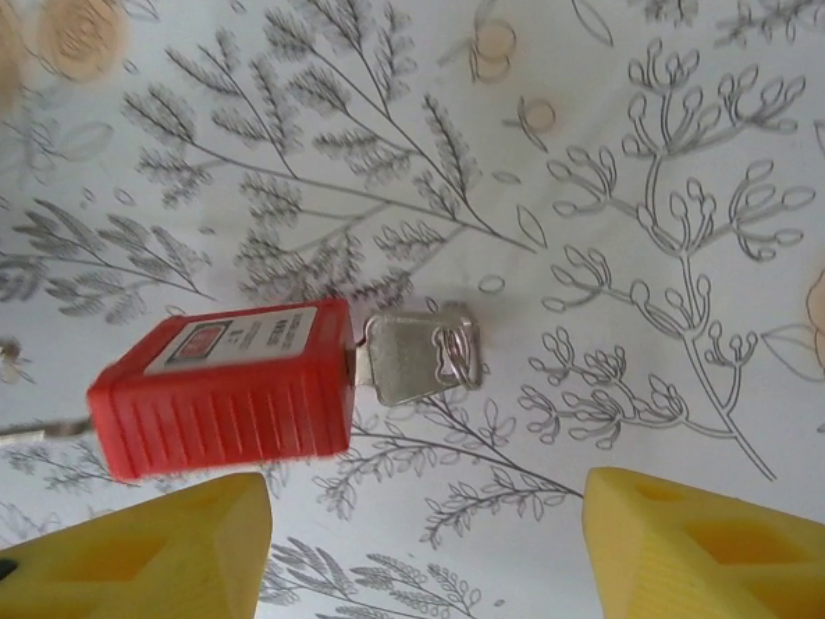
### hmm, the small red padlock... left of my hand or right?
Confirmed: left.

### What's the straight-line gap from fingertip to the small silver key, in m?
roughly 0.054 m

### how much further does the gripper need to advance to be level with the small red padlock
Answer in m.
Roughly 0.012 m.

